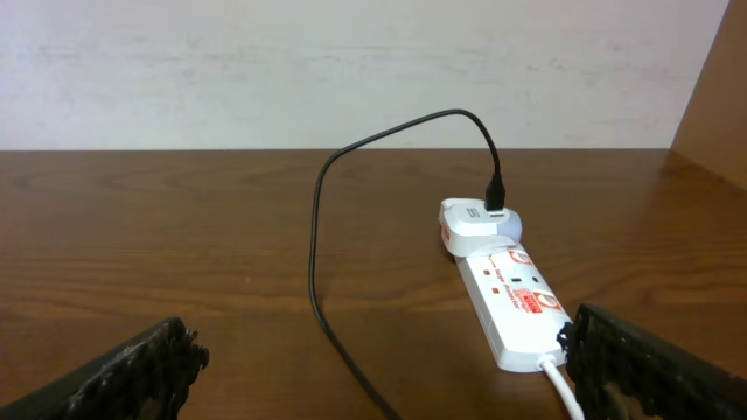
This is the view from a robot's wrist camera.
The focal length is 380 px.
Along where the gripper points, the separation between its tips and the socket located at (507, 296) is 17.5 centimetres.
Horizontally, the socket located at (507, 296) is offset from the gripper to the right.
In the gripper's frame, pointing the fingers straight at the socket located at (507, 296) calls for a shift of 10.9 centimetres to the right and 11.9 centimetres down.
